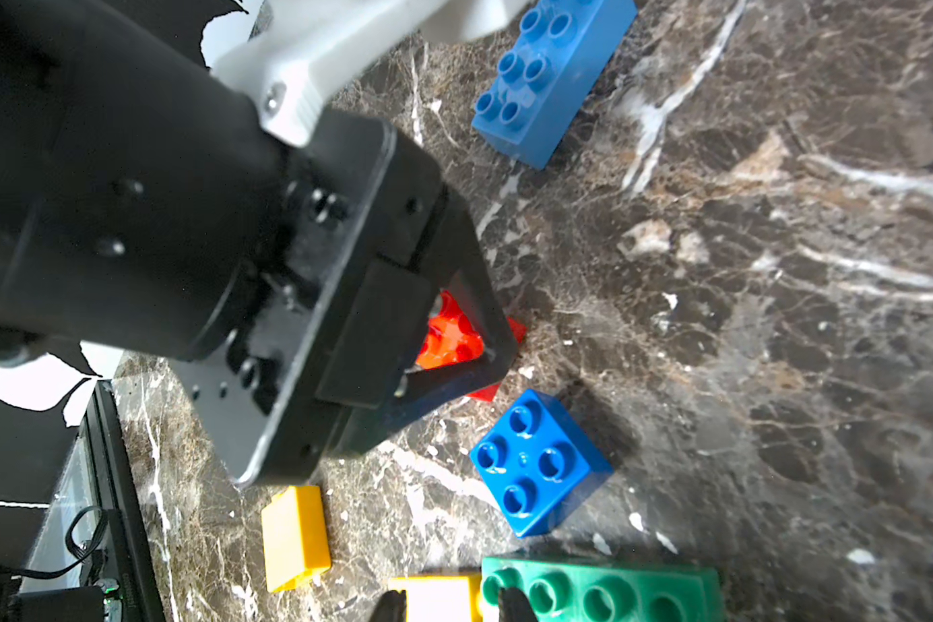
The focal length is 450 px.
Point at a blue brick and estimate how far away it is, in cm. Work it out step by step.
Position in the image: (575, 27)
Edge pixels: (519, 37), (594, 82)
Size in pixels = sqrt((594 - 519)**2 + (82 - 37)**2) = 87 px
True size ~ 3.5 cm
Distance from the camera = focal length * true size / size in pixels = 450 * 3.5 / 87 = 18.1 cm
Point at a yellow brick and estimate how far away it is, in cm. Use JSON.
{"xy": [297, 554], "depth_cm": 21.5}
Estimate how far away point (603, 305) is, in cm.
15.8
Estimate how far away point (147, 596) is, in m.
0.337
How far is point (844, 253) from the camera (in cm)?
11.8
